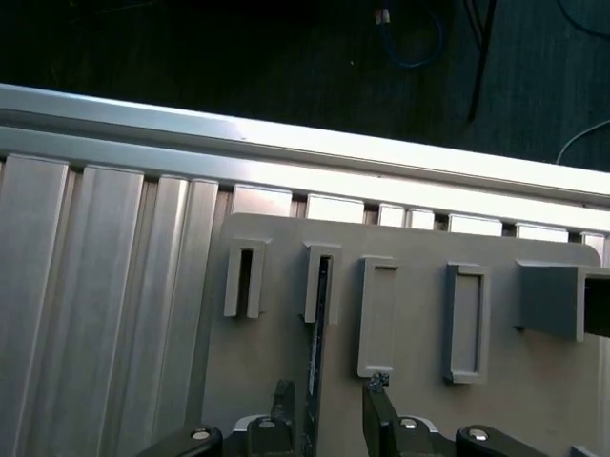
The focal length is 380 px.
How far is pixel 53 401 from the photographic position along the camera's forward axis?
7.35 inches

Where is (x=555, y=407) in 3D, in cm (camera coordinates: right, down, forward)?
(13.4, 9.2, 19.9)

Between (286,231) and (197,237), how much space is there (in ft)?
0.154

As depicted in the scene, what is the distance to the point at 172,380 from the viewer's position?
0.629 ft

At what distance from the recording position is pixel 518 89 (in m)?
1.099

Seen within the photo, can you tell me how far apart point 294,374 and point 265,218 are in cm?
8.1

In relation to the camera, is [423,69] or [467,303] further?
[423,69]

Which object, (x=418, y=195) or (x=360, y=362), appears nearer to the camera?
(x=360, y=362)

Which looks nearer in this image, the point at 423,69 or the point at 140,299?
the point at 140,299

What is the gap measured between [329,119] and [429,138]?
0.943 feet

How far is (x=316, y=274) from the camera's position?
175 millimetres

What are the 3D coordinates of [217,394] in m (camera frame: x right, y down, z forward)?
(-0.043, 0.081, 0.188)

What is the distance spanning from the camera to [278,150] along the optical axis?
0.674ft

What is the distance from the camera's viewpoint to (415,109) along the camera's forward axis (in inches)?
41.95

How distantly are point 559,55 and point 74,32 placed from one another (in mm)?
1396

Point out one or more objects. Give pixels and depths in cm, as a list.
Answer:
- grey holder plate [419,401]: 19.4 cm

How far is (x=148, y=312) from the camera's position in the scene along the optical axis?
193mm

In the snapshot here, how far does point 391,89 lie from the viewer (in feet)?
3.497
